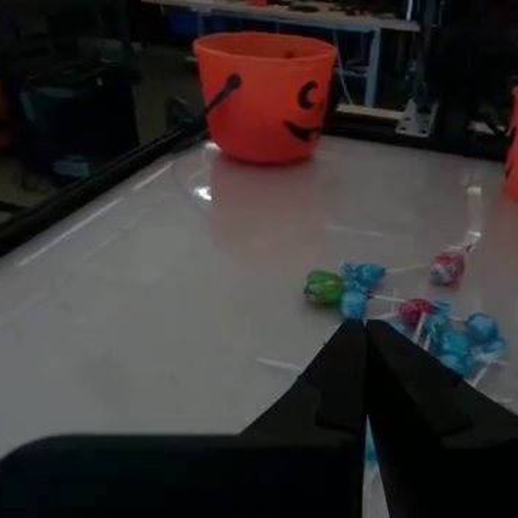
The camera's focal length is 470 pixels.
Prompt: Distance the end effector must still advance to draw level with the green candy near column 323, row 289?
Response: 23.6 cm

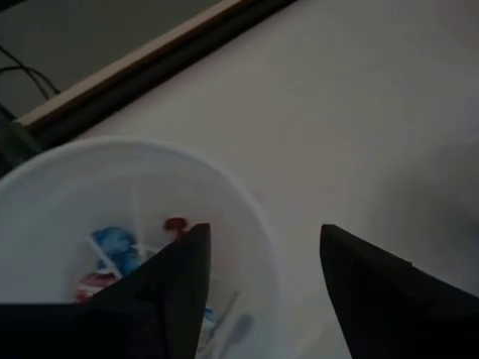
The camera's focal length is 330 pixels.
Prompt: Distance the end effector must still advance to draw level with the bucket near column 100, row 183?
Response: 7.5 cm

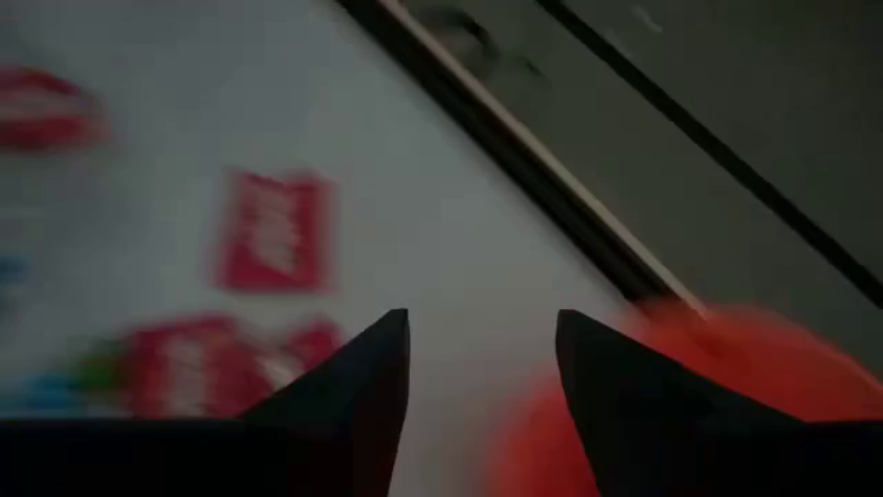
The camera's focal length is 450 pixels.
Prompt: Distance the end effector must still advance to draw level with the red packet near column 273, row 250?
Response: 19.4 cm

